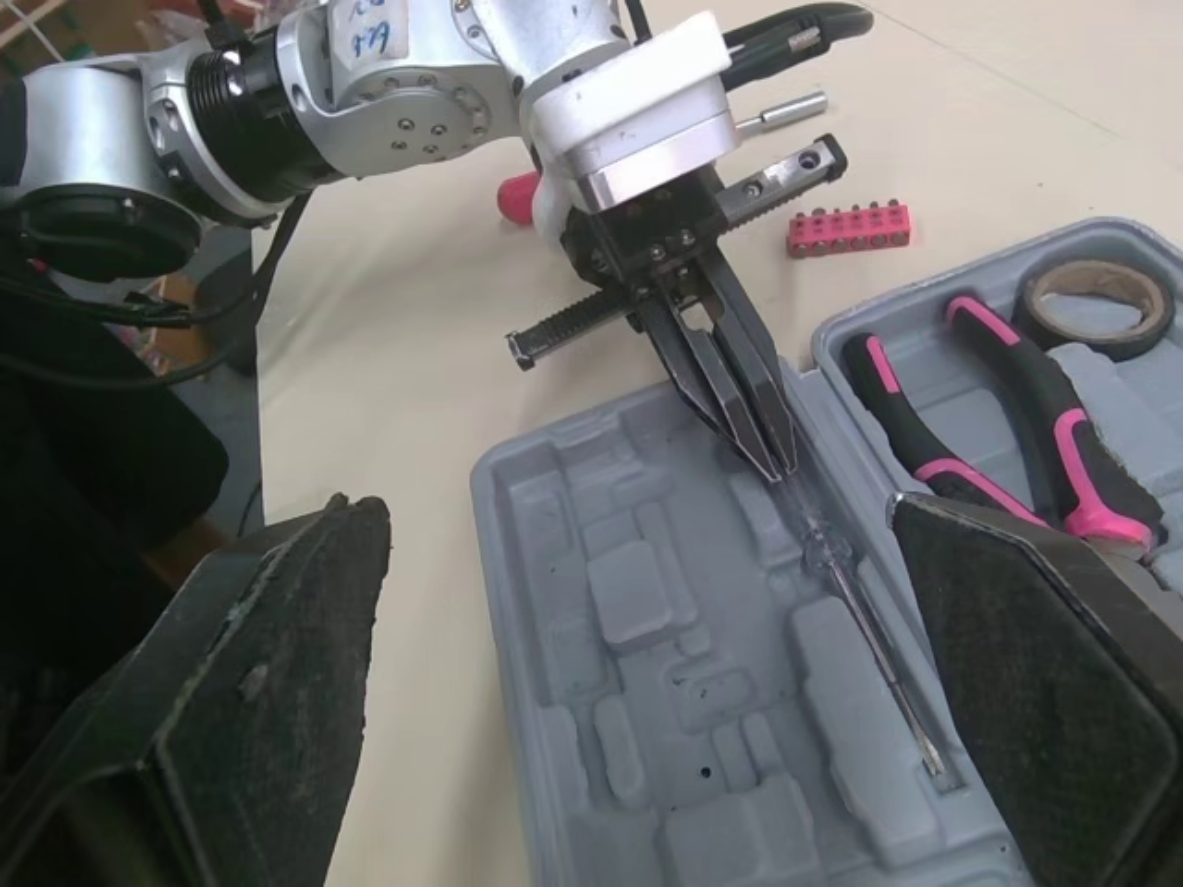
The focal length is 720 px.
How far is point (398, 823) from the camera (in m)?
0.210
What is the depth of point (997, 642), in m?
0.075
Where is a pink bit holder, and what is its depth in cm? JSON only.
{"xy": [849, 226], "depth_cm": 29.8}
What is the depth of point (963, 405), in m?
0.229
